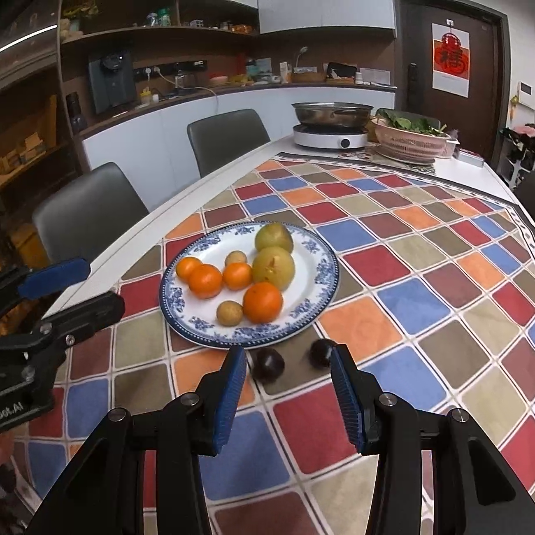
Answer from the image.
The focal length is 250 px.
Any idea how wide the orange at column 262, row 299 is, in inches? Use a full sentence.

The orange at column 262, row 299 is approximately 1.5 in in width.

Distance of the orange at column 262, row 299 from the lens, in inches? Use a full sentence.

The distance between the lens and the orange at column 262, row 299 is 9.4 in.

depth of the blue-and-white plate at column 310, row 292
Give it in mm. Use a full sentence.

In this image, the depth of the blue-and-white plate at column 310, row 292 is roughly 274 mm.

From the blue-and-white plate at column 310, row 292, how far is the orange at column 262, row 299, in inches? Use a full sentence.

The actual distance between the blue-and-white plate at column 310, row 292 and the orange at column 262, row 299 is close to 2.3 in.

